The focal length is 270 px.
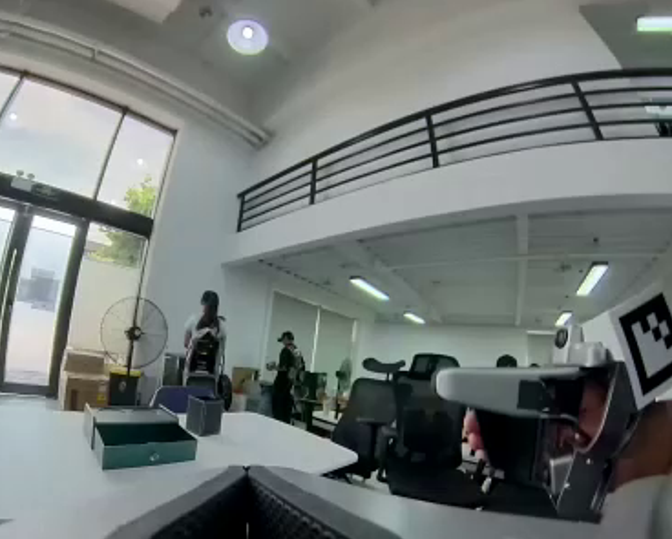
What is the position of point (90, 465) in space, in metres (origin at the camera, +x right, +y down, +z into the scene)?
(-0.495, 0.402, 0.327)

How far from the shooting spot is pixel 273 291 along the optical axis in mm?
5304

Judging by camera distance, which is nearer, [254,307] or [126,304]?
[126,304]

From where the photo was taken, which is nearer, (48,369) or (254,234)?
(48,369)

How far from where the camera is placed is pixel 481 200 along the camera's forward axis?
8.163 feet

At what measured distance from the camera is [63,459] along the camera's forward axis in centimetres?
29.7

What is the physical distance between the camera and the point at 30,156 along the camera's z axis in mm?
2242

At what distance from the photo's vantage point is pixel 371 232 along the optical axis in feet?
10.483

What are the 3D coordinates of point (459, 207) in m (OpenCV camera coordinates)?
(1.106, -0.567, 2.582)

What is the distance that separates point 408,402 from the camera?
5.627 ft

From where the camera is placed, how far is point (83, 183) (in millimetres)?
2861

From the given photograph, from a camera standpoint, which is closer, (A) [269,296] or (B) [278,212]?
(B) [278,212]

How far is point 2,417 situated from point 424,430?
6.869ft

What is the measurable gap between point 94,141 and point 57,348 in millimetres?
3133

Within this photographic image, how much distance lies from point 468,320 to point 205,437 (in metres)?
7.148

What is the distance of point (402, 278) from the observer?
16.934 feet

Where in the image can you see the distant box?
(143, 437)

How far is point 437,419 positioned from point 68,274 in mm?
4286
